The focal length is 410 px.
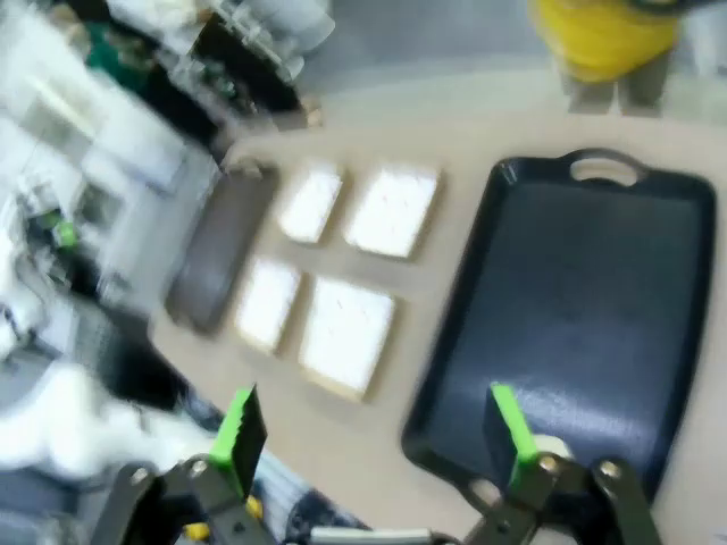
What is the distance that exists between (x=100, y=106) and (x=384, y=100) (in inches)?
108.83

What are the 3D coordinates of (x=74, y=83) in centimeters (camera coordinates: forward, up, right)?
(277.2, 181.4, -264.6)

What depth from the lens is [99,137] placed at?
3110 millimetres

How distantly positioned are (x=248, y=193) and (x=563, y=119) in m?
0.686

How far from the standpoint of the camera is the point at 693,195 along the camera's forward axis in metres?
0.344

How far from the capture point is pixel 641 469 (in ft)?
0.977

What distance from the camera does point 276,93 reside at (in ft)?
7.040

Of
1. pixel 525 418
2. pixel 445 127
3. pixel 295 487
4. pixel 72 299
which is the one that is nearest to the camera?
pixel 525 418

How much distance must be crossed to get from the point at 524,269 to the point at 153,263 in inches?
142.15

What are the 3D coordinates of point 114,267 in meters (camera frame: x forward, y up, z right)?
(3.517, 0.147, -2.448)

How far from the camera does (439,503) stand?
16.29 inches

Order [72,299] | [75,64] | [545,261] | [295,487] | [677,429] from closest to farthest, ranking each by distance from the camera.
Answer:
[677,429] → [545,261] → [295,487] → [72,299] → [75,64]

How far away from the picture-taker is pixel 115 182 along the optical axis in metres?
3.344

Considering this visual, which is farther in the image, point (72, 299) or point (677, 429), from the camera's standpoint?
point (72, 299)

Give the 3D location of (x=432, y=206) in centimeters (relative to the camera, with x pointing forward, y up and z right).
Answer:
(57.2, 10.8, 9.5)

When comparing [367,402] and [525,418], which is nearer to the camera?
[525,418]

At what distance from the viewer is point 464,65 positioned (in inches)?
75.45

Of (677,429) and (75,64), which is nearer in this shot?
(677,429)

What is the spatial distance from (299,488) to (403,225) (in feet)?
1.727

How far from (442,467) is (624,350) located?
0.228 meters

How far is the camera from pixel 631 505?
70 millimetres

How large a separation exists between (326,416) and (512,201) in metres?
0.382

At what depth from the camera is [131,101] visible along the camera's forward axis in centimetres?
323.1
